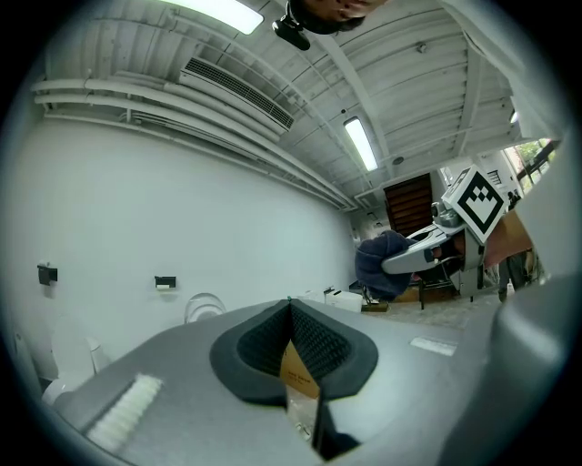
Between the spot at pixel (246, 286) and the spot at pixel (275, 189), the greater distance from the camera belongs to the spot at pixel (275, 189).
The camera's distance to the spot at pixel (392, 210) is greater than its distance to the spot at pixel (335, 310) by 3.29 m.
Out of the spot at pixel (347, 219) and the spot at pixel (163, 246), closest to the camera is the spot at pixel (163, 246).
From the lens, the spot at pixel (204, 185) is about 1.29 m away.
